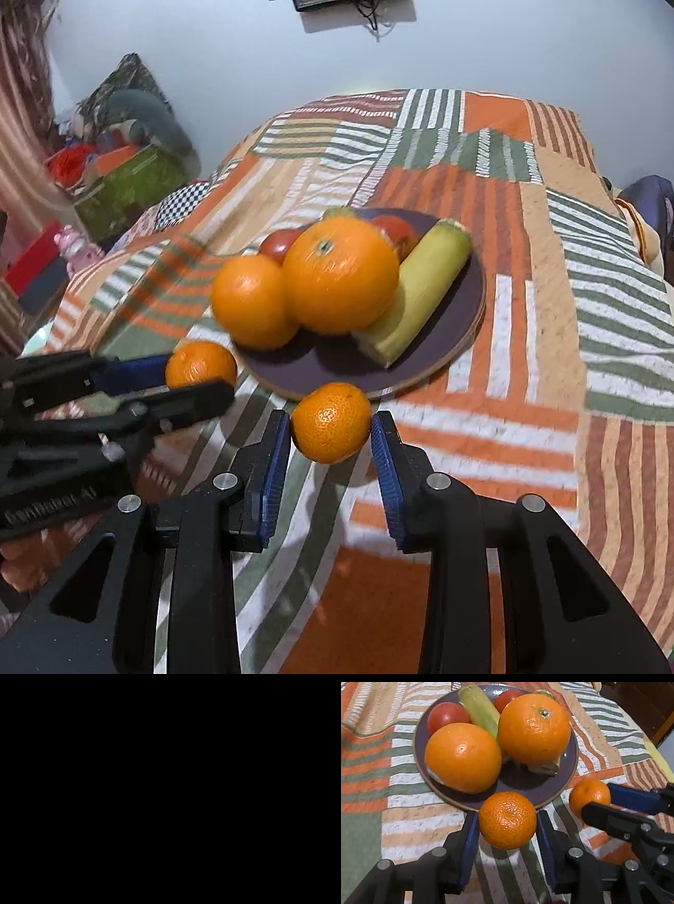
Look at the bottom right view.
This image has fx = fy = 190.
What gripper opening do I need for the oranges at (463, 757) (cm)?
~6.5 centimetres
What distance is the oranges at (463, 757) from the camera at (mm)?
~139 millimetres
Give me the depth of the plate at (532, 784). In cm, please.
~19.8 centimetres
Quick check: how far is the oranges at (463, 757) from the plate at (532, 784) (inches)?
~3.4 inches
